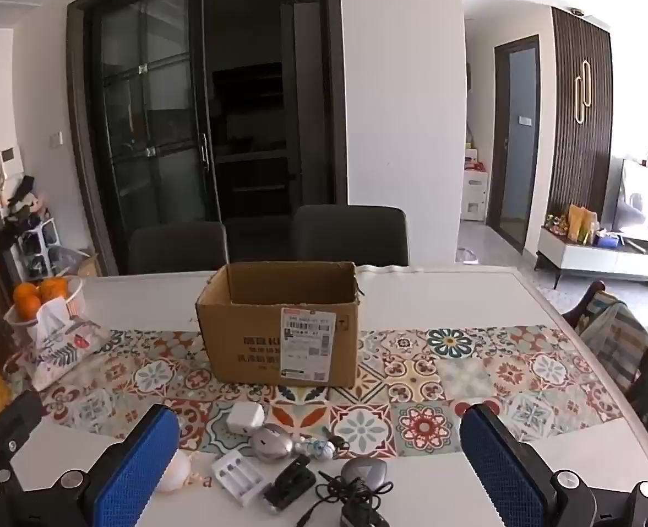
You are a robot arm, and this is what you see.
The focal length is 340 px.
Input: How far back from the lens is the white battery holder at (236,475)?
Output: 0.36 meters.
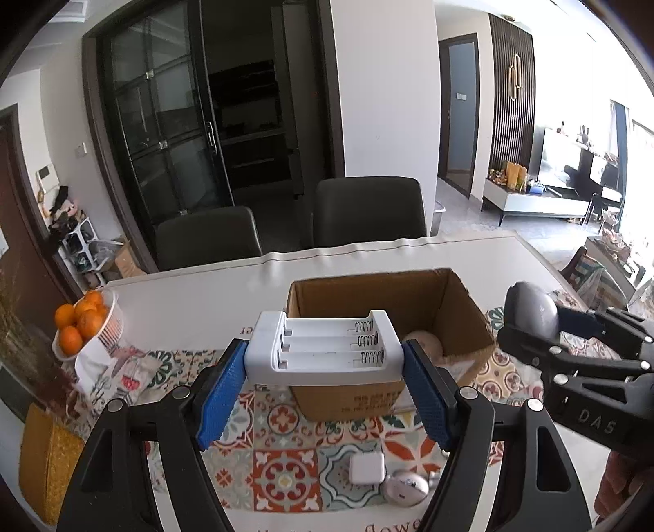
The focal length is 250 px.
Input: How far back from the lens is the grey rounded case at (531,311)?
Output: 0.12 meters.
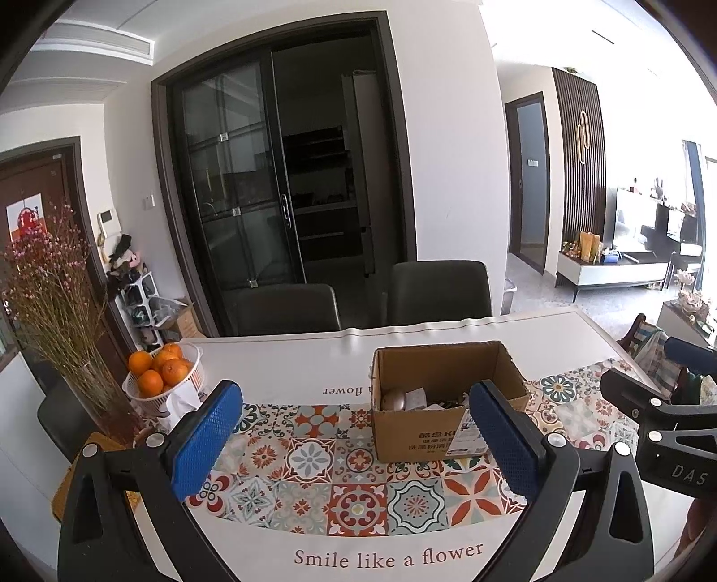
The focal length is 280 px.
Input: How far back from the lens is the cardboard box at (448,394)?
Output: 0.51 meters.
